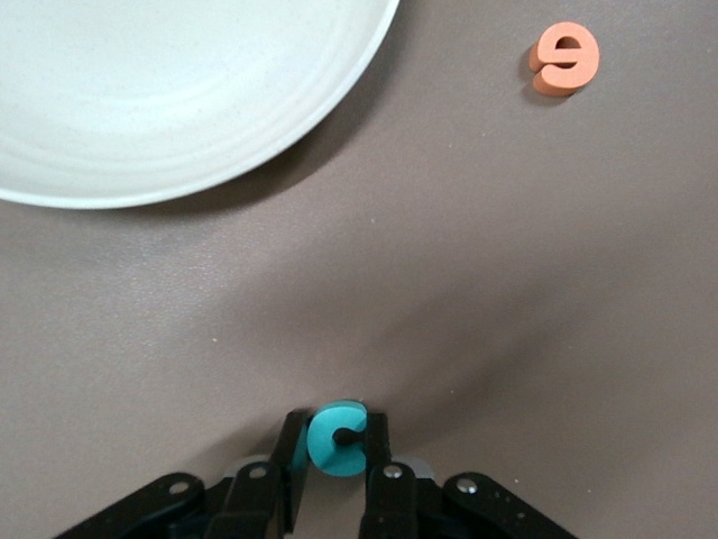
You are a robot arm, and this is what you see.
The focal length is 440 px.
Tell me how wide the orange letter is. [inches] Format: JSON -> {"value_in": 1}
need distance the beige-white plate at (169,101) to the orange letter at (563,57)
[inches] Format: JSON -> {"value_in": 6}
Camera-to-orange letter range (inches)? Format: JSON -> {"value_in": 6}
